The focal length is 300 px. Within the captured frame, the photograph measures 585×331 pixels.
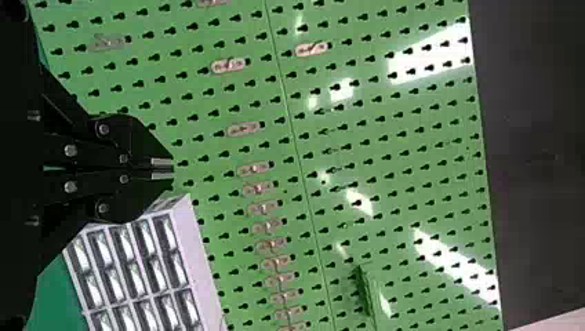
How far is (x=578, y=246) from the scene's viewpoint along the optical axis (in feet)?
3.133

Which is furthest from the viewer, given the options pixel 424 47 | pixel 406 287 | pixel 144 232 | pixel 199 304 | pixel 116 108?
pixel 406 287

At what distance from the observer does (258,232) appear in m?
0.751

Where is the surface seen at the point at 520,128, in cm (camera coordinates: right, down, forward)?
(67.4, -11.4, 86.7)

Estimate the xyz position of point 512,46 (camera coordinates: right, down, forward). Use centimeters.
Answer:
(61.5, -33.8, 82.0)

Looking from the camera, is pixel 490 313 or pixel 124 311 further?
pixel 490 313

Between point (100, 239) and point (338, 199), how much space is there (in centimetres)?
52.7

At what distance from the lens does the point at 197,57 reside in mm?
677

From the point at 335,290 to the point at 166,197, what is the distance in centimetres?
49.8

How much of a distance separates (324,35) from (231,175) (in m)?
0.407

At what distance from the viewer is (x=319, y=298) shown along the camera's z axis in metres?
0.794

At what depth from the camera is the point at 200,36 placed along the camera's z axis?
0.672 metres

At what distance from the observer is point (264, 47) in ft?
2.269

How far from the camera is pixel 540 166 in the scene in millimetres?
894

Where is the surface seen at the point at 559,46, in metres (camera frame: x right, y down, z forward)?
(0.757, -0.344, 0.836)

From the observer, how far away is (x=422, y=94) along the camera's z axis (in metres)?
0.752

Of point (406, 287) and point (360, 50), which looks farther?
point (406, 287)

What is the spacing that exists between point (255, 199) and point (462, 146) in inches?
21.98

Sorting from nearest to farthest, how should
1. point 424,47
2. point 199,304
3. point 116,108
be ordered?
point 199,304 < point 116,108 < point 424,47

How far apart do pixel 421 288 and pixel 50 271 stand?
2.828 feet

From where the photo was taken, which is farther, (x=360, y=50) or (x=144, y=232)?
(x=360, y=50)

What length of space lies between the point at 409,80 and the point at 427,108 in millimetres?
85

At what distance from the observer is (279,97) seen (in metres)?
0.727
